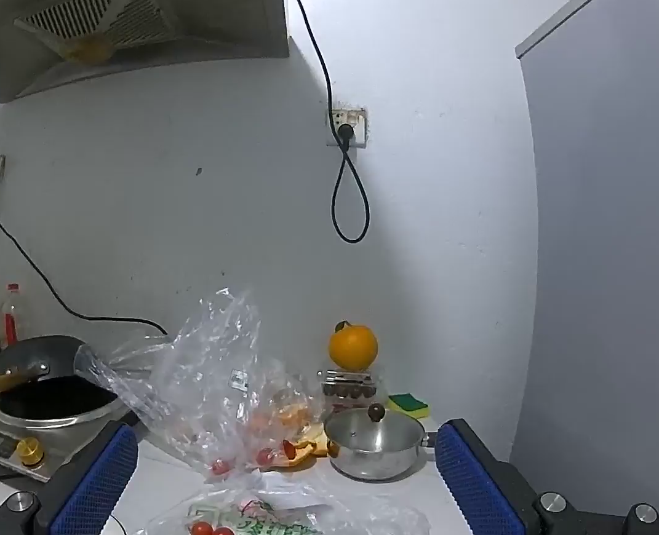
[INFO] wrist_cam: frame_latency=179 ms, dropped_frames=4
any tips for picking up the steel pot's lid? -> Grip it by the dark round knob on top and lift straight up.
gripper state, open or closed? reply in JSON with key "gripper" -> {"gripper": "open"}
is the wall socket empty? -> No, a black plug is in it.
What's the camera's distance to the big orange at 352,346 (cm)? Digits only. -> 70.0
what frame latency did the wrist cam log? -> The logged frame latency is 179 ms.
